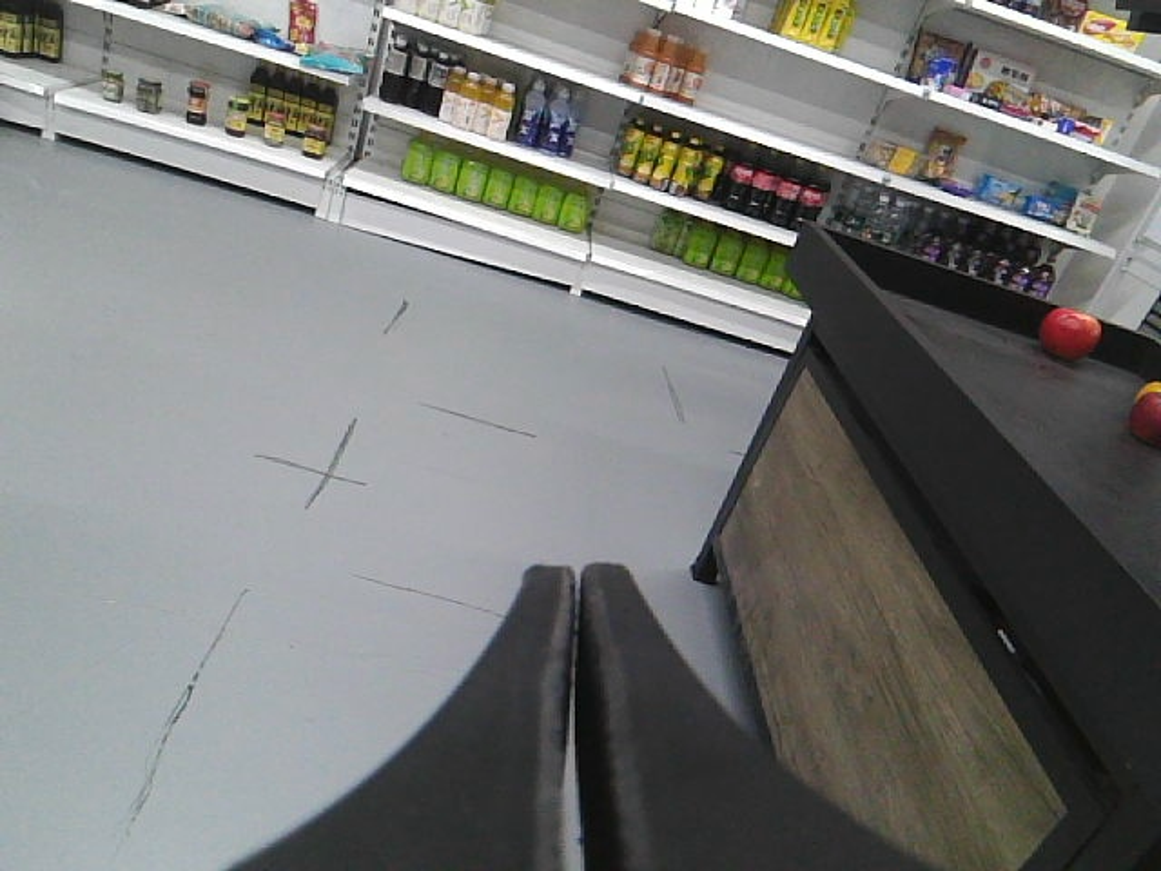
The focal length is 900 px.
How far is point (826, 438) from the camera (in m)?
1.476
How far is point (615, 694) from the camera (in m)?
0.085
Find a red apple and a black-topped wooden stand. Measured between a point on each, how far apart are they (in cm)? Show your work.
Red apple: pixel (1071, 334), depth ≈ 125.1 cm
Black-topped wooden stand: pixel (933, 545), depth ≈ 97.2 cm
Gap across the image ≈ 38.9 cm
Depth gap = 125.1 - 97.2 = 27.9 cm
Straight-line distance = √(gap across the image² + depth gap²) = √(38.9² + 27.9²) = 47.9 cm
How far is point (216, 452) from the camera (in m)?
1.773
